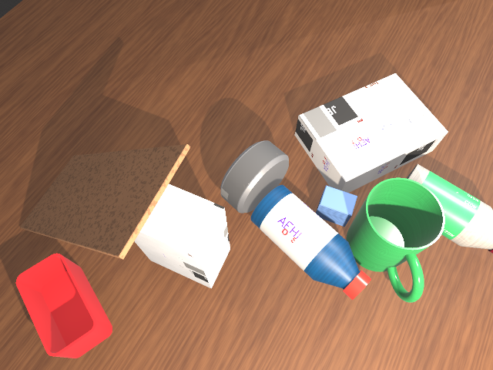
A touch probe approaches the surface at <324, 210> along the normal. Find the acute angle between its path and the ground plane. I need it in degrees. 1
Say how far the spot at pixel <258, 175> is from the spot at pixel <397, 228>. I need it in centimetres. 18.7
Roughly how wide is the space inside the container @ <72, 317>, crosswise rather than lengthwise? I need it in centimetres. 4.5
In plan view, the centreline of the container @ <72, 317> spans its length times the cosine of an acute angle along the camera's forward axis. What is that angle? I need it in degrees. 35
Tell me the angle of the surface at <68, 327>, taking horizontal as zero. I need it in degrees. 0
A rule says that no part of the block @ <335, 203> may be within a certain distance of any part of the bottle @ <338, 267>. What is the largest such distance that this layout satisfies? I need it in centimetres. 1.0
